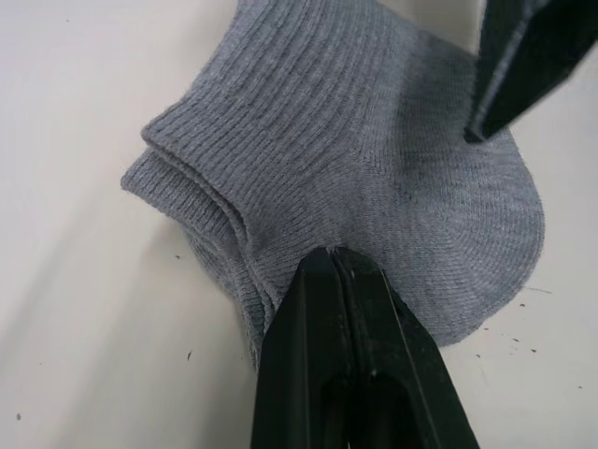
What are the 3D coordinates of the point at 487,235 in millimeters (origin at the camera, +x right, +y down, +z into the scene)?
(52, 3, 102)

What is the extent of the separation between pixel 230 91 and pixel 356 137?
1.51 inches

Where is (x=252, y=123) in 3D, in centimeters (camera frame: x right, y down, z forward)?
(-1.1, -2.3, 8.5)

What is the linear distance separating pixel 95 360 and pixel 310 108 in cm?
10.0

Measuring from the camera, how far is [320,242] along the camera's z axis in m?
0.092

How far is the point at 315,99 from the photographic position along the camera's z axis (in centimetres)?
9.5

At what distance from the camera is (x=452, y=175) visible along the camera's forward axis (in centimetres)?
10.7

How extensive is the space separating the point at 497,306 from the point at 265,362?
0.227ft

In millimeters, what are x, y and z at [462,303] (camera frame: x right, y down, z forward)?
(42, 21, 95)

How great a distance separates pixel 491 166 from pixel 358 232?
1.93 inches

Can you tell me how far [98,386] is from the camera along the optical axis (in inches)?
4.32

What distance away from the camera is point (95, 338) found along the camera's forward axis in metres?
0.116

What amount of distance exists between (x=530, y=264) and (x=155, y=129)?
0.102 metres

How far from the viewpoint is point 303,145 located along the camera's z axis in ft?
0.309

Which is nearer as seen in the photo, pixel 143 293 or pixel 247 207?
pixel 247 207

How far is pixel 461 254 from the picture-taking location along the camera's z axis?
0.325 ft

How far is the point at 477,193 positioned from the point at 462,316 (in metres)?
0.036

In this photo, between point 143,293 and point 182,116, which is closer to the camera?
point 182,116

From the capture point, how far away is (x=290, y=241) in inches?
3.54

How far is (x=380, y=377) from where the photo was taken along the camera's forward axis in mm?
56

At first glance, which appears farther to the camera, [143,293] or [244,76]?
[143,293]
